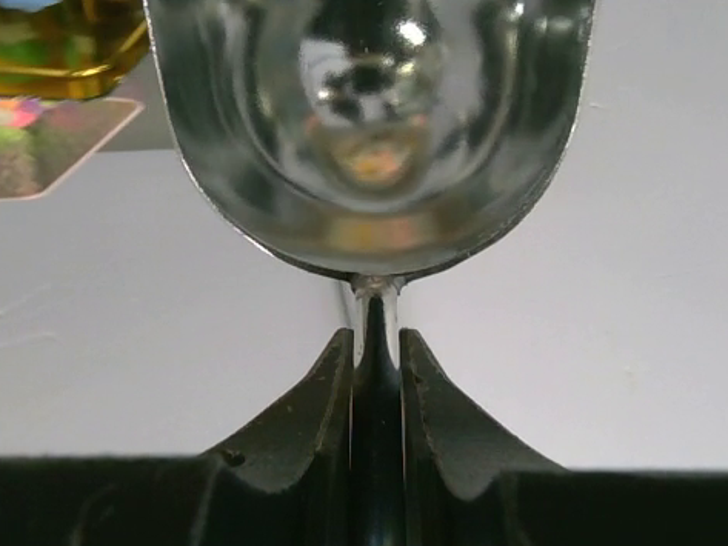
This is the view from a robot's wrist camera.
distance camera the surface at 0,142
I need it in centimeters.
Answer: Roughly 38.1 centimeters.
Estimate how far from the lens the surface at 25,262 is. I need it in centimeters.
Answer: Roughly 49.0 centimeters.
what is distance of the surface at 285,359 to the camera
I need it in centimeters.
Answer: Roughly 60.7 centimeters.
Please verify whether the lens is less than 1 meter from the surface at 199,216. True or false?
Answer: True.
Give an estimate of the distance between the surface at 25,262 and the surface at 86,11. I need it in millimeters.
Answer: Roughly 310 millimeters.
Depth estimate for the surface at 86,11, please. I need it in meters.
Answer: Roughly 0.242 meters.
